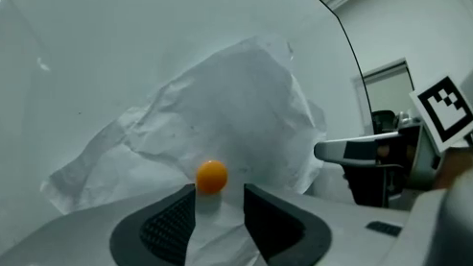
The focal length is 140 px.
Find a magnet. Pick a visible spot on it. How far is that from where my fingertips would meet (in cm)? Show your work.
Where the fingertips would meet: at (230, 180), depth ≈ 11.0 cm
Magnet: at (212, 177), depth ≈ 12.3 cm
Ahead = object depth − fingertip depth = 12.3 − 11.0 = 1.3 cm
Right of the fingertips ≈ -1.5 cm
Down from the fingertips ≈ 0.3 cm
Total distance = √(ahead² + right² + down²) = √(1.3² + (-1.5)² + 0.3²) = 2.0 cm
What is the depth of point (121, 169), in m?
0.098
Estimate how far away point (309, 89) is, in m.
0.231
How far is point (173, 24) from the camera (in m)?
0.145
